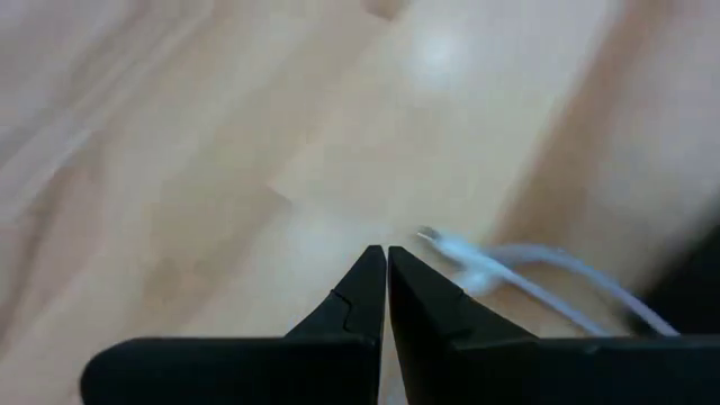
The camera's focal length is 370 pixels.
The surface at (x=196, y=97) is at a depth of eighteen centimetres.
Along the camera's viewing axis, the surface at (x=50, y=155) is seventeen centimetres out.
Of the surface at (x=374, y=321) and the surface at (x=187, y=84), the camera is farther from the surface at (x=187, y=84).
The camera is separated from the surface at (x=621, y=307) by fourteen centimetres.
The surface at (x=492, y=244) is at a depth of fifteen centimetres.
